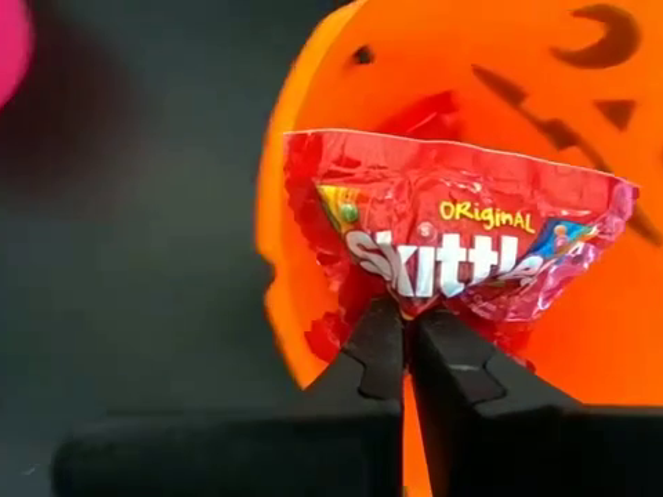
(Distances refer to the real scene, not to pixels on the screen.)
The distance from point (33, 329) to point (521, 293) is 23.2 cm.
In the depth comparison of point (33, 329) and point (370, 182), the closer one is point (370, 182).
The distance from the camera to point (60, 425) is 22.7 cm.
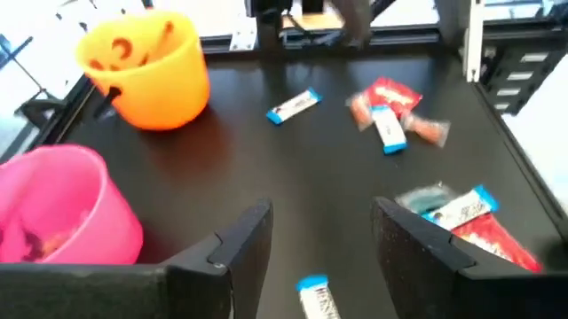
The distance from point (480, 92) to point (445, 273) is 54.4 cm.
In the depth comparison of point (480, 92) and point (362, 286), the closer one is point (362, 286).
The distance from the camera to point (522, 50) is 56.3 cm.
